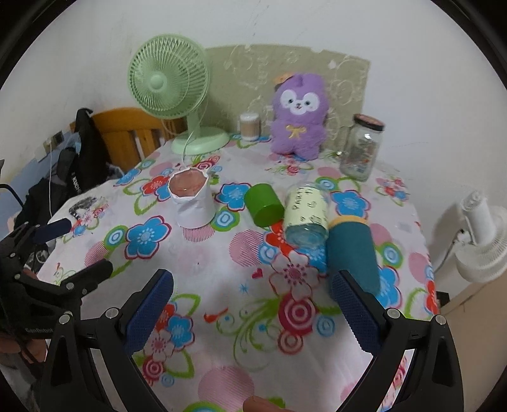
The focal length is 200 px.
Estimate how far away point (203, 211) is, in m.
0.280
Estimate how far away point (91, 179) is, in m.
0.697
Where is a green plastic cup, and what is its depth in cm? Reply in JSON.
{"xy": [265, 206], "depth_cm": 27.0}
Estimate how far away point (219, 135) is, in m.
0.514
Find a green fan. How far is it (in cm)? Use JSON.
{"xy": [170, 72], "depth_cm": 29.2}
